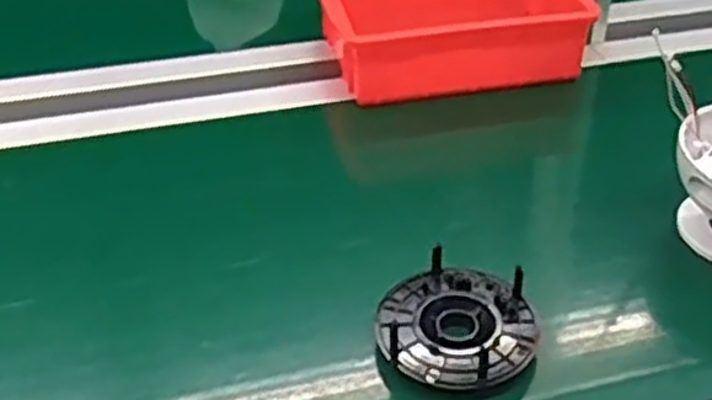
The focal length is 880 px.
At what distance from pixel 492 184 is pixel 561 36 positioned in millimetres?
180

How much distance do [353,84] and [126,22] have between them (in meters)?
0.498

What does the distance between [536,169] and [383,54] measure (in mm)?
230

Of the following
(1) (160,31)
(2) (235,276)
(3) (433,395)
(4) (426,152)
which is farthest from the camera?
(1) (160,31)

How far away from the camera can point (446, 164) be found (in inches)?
33.70

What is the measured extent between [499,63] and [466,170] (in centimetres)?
12.7

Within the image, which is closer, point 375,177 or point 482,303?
point 482,303

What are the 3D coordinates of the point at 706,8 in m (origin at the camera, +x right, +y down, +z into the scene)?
(0.416, -0.228, 1.016)

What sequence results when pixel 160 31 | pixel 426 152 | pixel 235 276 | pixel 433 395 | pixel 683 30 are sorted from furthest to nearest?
pixel 160 31 → pixel 683 30 → pixel 426 152 → pixel 235 276 → pixel 433 395

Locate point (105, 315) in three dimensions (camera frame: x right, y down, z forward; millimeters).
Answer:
(-164, 76, 593)

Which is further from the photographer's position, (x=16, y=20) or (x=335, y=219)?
(x=16, y=20)

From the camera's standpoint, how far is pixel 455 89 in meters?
0.804

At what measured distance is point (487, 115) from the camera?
32.93 inches

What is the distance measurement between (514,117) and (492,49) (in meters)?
0.092

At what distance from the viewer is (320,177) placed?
2.621 feet

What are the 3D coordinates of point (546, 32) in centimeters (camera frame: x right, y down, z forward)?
(17.0, -14.9, 77.5)

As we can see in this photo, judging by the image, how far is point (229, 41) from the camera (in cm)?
115.3

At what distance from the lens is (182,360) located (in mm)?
570

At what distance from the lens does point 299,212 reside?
2.421 ft

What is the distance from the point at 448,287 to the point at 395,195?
254 mm

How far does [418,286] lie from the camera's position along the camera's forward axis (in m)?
0.593

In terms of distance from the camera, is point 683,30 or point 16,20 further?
point 16,20

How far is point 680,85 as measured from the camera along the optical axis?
24.07 inches
